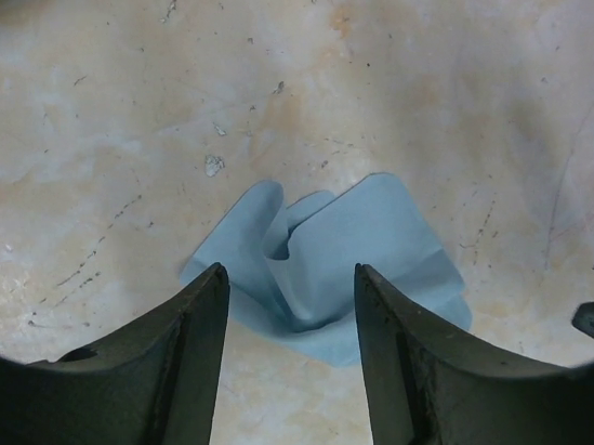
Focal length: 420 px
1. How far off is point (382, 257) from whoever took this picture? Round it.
Approximately 20cm.
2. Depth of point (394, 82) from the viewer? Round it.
About 19cm.
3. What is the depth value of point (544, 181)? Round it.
I'd estimate 21cm.
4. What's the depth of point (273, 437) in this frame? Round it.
19cm.
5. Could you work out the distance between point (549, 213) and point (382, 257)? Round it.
About 9cm apart.
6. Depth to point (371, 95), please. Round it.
Close to 19cm.
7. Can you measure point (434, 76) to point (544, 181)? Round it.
The distance is about 8cm.
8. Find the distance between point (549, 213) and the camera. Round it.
Somewhere near 21cm.
